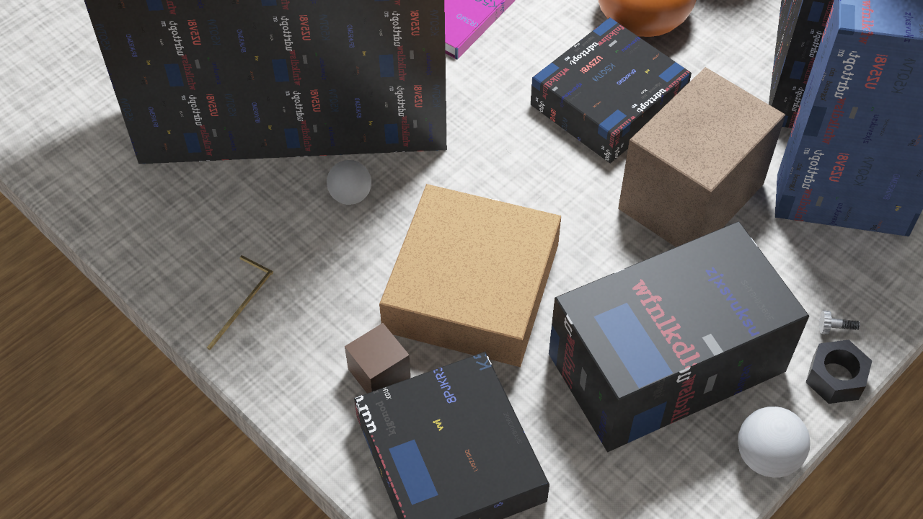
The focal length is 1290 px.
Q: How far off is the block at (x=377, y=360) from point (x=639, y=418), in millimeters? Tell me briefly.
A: Close to 154 millimetres.
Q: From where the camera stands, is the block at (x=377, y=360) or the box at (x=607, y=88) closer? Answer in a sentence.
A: The block is in front.
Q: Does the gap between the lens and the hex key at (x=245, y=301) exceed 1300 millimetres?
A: no
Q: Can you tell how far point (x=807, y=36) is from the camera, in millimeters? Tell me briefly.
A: Close to 813 millimetres.
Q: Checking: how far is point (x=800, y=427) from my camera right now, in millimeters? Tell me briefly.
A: Roughly 717 millimetres.
